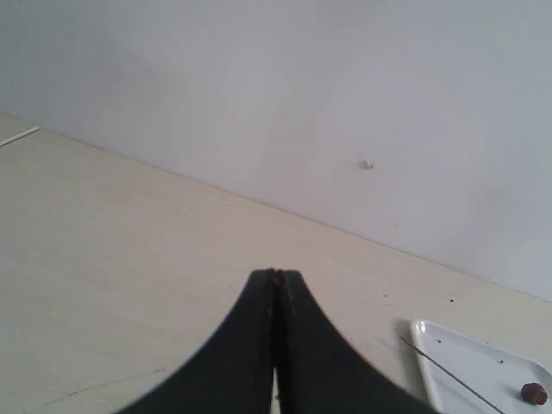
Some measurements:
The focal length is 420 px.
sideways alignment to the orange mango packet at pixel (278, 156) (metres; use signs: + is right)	no orange mango packet in view
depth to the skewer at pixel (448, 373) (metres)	0.477
